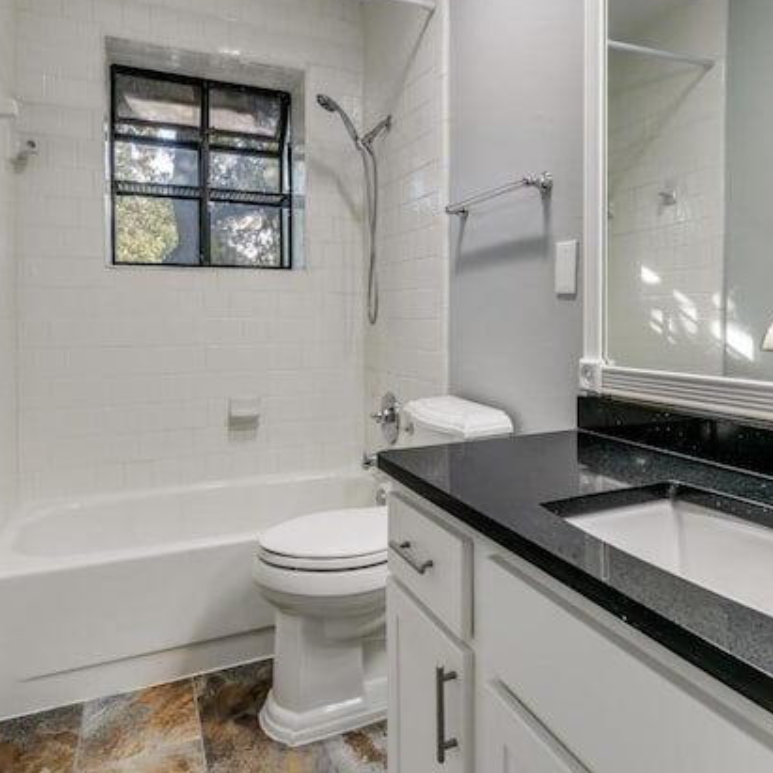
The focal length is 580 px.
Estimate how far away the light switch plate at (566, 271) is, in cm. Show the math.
Endpoints: (566, 239), (565, 297)
True span ≈ 14.3 cm
Span in the image = √((566 − 565)² + (297 − 239)²) = 58 px
Distance = focal length × true span ÷ span in the image = 580 × 14.3 ÷ 58 = 143.0 cm
